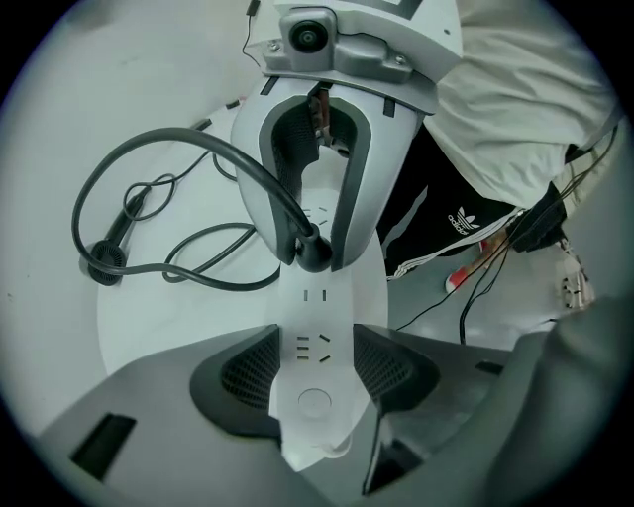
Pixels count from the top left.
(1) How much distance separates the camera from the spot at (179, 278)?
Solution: Estimated at 0.145m.
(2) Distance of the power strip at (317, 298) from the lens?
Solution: 0.092m from the camera.
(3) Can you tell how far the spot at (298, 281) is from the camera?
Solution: That's 0.095m.
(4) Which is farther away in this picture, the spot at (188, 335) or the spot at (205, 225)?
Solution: The spot at (205, 225), I'd say.
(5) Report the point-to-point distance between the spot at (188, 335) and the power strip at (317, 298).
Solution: Approximately 0.164m.
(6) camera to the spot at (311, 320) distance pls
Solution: Approximately 0.088m.
